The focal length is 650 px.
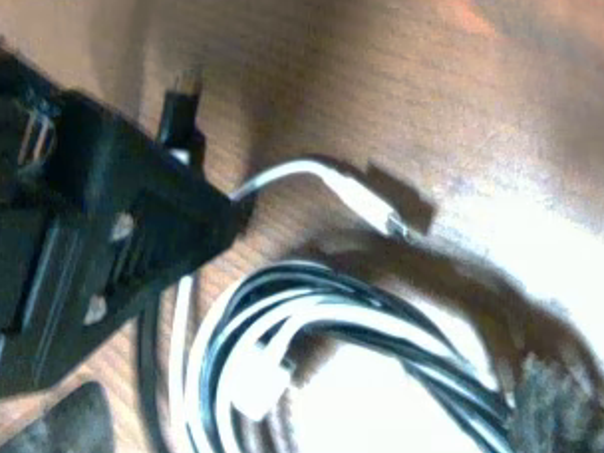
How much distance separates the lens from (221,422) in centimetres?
20.1

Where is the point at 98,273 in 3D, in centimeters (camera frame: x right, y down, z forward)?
(-4.5, 1.0, 14.3)

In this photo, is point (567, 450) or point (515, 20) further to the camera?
point (515, 20)

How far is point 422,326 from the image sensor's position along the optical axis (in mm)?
164

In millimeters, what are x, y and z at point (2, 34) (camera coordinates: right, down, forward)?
(-131, -84, 278)

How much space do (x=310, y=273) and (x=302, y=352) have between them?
2.9 centimetres

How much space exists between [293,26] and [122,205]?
0.266ft

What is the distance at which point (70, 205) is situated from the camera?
132mm

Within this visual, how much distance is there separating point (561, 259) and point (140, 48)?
0.157 m

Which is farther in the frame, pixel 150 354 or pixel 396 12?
pixel 150 354

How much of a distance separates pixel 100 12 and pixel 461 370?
180mm

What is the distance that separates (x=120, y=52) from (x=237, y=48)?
0.189 feet

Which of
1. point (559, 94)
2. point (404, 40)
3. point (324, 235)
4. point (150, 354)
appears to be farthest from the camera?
point (150, 354)

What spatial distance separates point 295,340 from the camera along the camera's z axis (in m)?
0.197

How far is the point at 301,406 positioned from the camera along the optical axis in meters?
0.198

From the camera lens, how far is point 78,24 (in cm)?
24.6

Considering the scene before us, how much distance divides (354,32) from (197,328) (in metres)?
0.112

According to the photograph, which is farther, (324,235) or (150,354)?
(150,354)

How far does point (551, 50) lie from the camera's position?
0.145 m

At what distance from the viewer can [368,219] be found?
0.584 ft

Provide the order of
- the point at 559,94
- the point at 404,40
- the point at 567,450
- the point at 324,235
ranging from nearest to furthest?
1. the point at 567,450
2. the point at 559,94
3. the point at 404,40
4. the point at 324,235

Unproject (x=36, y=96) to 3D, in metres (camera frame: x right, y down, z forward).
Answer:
(-0.057, -0.028, 0.137)

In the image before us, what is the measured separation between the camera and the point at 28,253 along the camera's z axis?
0.414 ft
